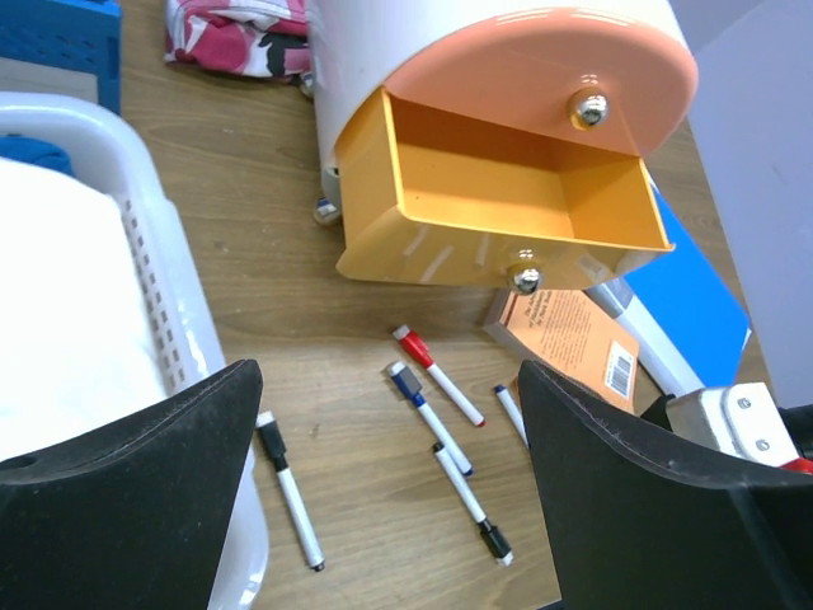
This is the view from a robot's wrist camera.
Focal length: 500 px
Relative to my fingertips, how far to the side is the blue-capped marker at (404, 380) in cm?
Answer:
0.2 right
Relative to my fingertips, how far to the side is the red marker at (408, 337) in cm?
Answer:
0.5 right
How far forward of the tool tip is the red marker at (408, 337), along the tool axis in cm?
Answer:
16.6
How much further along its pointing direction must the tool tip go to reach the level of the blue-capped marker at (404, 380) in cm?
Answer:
13.2
